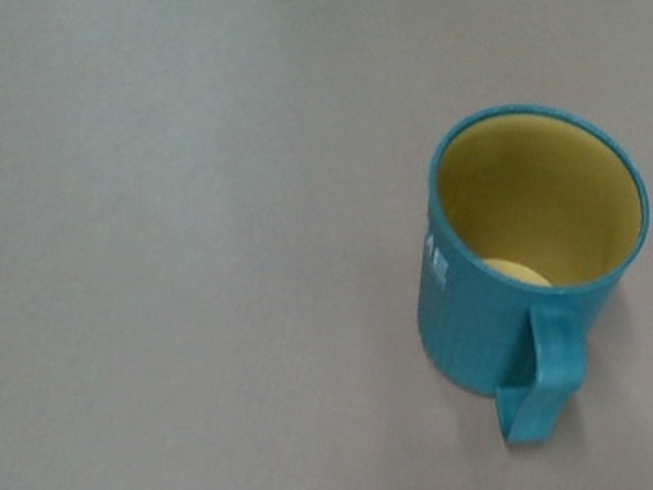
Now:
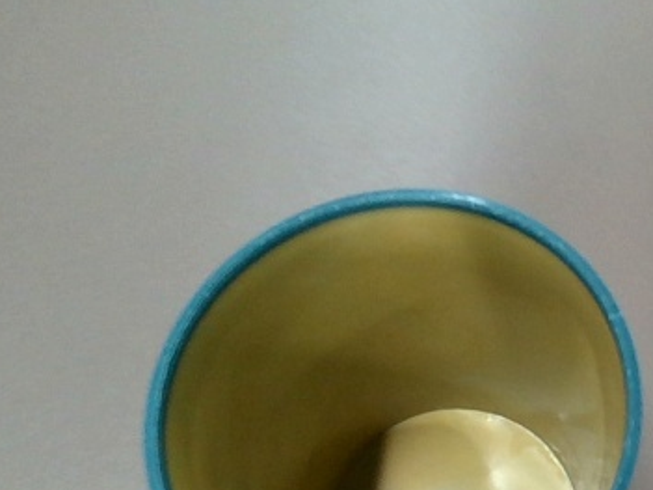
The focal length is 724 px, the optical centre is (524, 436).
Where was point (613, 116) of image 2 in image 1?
[455, 59]
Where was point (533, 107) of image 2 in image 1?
[395, 61]
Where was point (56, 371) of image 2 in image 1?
[124, 321]
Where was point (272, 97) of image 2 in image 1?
[193, 85]
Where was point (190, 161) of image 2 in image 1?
[151, 146]
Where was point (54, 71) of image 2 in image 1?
out of view
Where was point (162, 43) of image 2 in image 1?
[79, 53]
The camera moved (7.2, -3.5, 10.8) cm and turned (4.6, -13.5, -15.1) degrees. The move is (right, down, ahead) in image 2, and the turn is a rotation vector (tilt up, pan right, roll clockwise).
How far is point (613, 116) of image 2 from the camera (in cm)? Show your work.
In image 1: (455, 59)
Lens distortion: small
With the camera's turn undone = (455, 59) rotated by (-4.6, 13.5, 15.1) degrees = (716, 140)
Parallax in x = 716 - 613 = 103 px
Pixels from centre = 716 - 524 = 192 px
Depth = (focal length × move right - pixels from centre × move ahead) / parallax = (724 × 7.2 - 192 × 10.8) / 103 = (5212.8 - 2073.6) / 103 = 3139.2 / 103 = 30.5 cm
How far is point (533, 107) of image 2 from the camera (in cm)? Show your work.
In image 1: (395, 61)
Lens distortion: small
With the camera's turn undone = (395, 61) rotated by (-4.6, 13.5, 15.1) degrees = (658, 133)
Parallax in x = 658 - 533 = 125 px
Pixels from centre = 658 - 524 = 134 px
Depth = (focal length × move right - pixels from centre × move ahead) / parallax = (724 × 7.2 - 134 × 10.8) / 125 = (5212.8 - 1447.2) / 125 = 3765.6 / 125 = 30.1 cm
